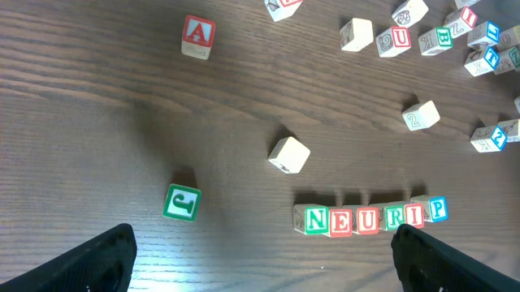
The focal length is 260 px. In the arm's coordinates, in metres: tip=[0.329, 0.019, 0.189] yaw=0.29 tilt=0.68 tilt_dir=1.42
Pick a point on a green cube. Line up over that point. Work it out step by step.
Green cube: pixel (183, 198)
Spot straight below the gripper: (199, 203)
Gap right in the picture ≈ -0.019 m
Gap up in the picture ≈ 0.007 m
Picture right, in the arm's axes = (cos(yaw), sin(yaw)) = (cos(0.29), sin(0.29)) = (0.958, 0.286)
Picture up, in the arm's axes = (-sin(yaw), cos(yaw)) = (-0.286, 0.958)
Move = gap right × picture right + gap up × picture up = -0.019 × (0.958, 0.286) + 0.007 × (-0.286, 0.958) = (-0.020, 0.001) m
New position = tip + move = (0.329, 0.019) + (-0.020, 0.001) = (0.309, 0.020) m
Length of the move = √((-0.020)² + 0.001²) = 0.02002 m
Lined up before moving (within 0.02 m)? 0.02002 ≥ 0.02, so no
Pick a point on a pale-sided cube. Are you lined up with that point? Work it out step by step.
Pale-sided cube: pixel (356, 32)
Spot straight below the gripper: (199, 203)
Gap right in the picture ≈ 0.181 m
Gap up in the picture ≈ 0.213 m
Picture right, in the arm's axes = (cos(yaw), sin(yaw)) = (cos(0.29), sin(0.29)) = (0.958, 0.286)
Picture up, in the arm's axes = (-sin(yaw), cos(yaw)) = (-0.286, 0.958)
Move = gap right × picture right + gap up × picture up = 0.181 × (0.958, 0.286) + 0.213 × (-0.286, 0.958) = (0.112, 0.256) m
New position = tip + move = (0.329, 0.019) + (0.112, 0.256) = (0.441, 0.275) m
Length of the move = √(0.112² + 0.256²) = 0.279 m
Lined up (within 0.02 m)? 0.279 ≥ 0.02, so no
